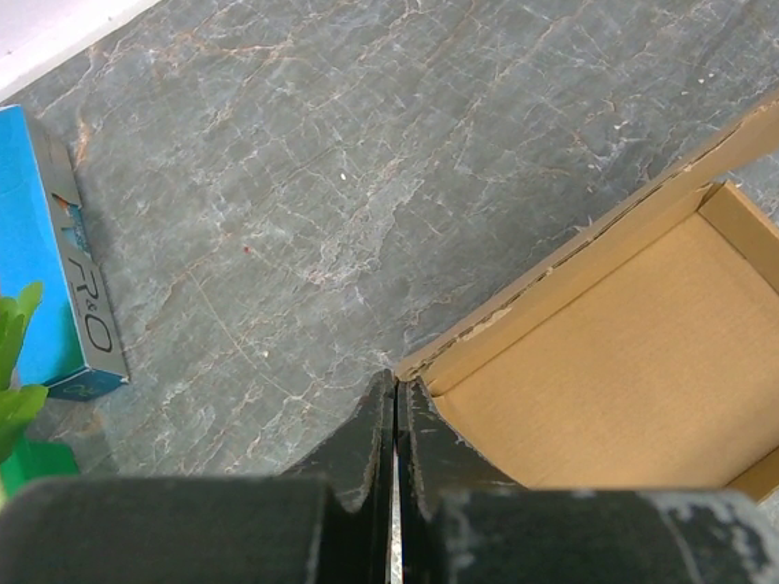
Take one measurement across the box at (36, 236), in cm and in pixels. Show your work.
True size ~ 19.4 cm
Opposite edges: (2, 108), (80, 399)
Size in pixels = sqrt((80 - 2)**2 + (399 - 108)**2) = 301 px
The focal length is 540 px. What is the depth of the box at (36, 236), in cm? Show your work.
Distance = focal length * true size / size in pixels = 540 * 19.4 / 301 = 34.8 cm
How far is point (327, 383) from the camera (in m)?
0.327
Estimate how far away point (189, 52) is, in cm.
39.5
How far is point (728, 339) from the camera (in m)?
0.293
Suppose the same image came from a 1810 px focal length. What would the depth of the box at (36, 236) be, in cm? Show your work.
Distance = focal length * true size / size in pixels = 1810 * 19.4 / 301 = 116.7 cm
